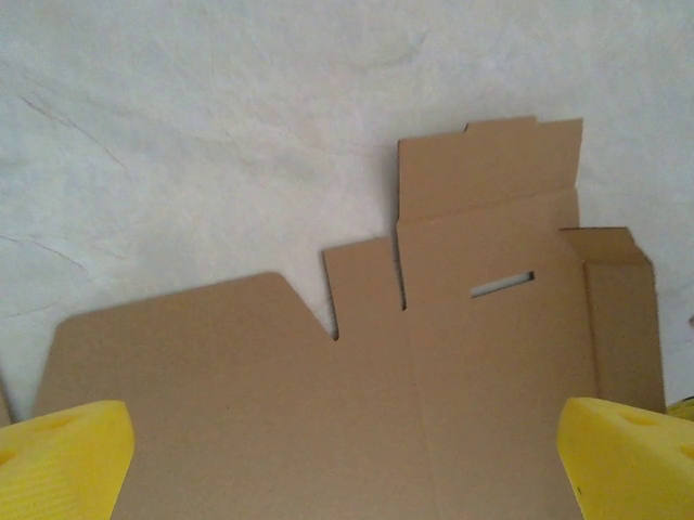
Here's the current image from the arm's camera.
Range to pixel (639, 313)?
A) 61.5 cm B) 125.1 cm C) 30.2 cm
C
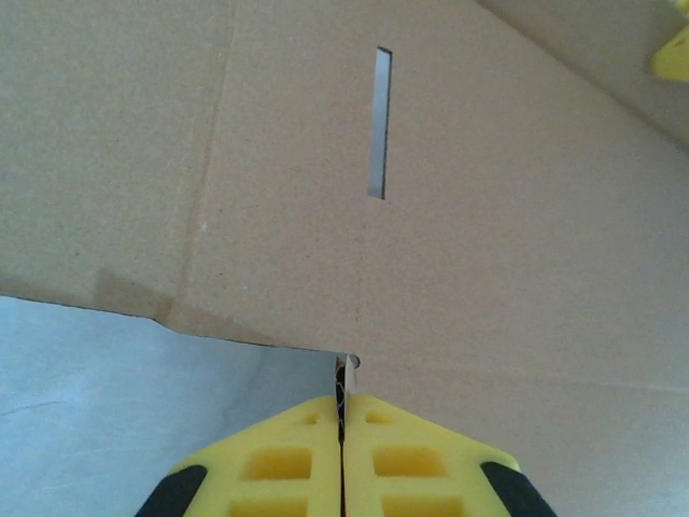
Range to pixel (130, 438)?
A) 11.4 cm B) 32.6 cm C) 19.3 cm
C
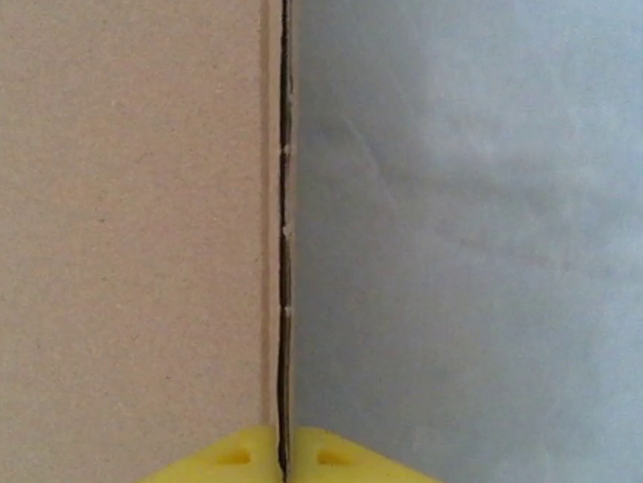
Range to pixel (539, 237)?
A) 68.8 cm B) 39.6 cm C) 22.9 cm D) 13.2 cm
D
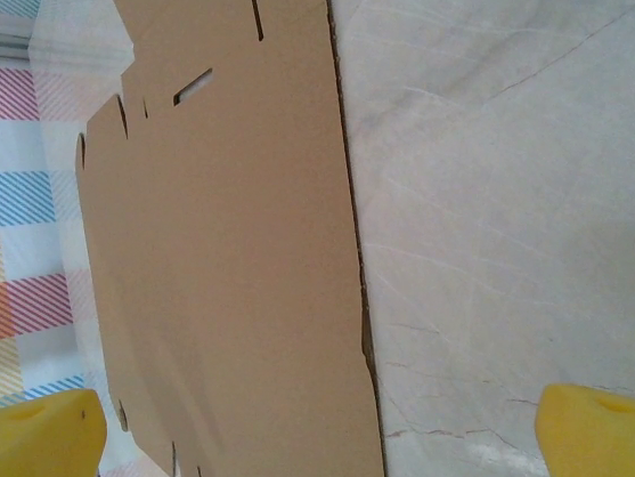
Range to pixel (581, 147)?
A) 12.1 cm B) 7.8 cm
A
